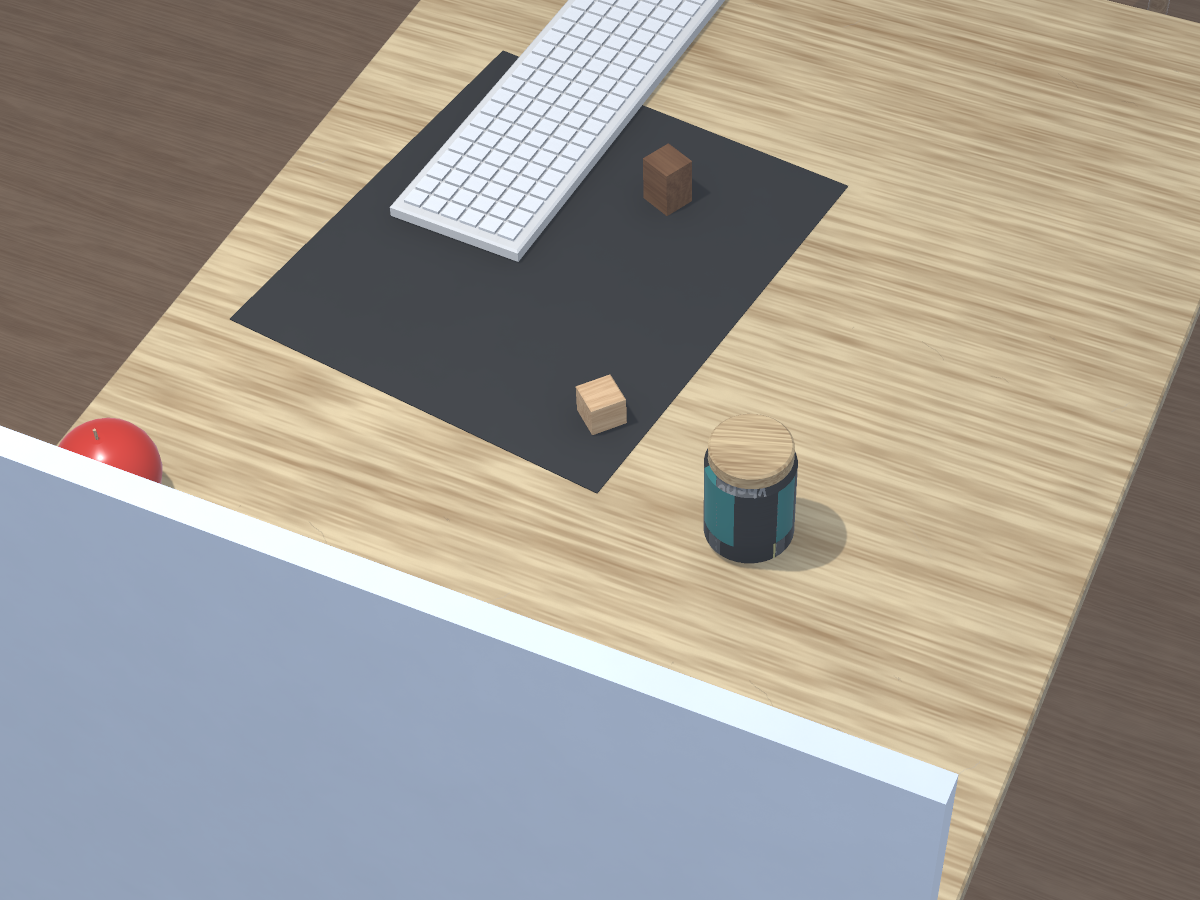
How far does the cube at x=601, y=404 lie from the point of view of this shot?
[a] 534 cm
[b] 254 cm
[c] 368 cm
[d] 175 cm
d
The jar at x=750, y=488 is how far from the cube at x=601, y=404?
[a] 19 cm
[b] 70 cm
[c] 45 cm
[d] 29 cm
a
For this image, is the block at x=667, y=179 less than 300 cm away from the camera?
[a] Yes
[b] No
a
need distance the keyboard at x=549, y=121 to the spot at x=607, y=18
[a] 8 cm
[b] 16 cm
b
